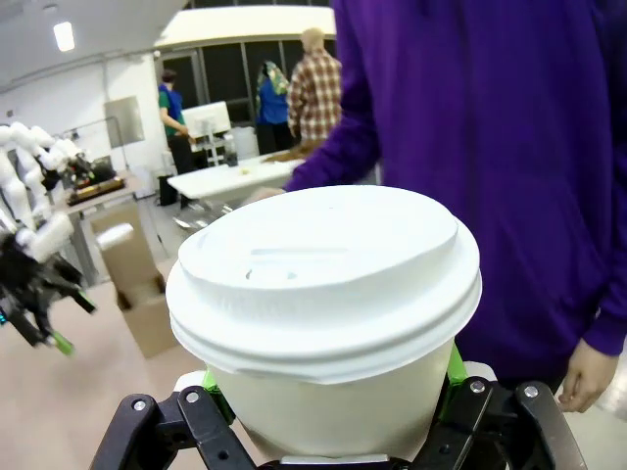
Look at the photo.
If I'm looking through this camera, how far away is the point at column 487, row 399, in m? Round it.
about 0.09 m

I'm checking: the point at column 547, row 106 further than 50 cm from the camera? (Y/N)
N

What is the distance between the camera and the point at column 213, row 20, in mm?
about 5336 mm

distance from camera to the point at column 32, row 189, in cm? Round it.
about 217 cm

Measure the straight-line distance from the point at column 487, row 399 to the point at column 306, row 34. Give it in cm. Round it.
about 259 cm

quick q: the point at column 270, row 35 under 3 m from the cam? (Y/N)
N

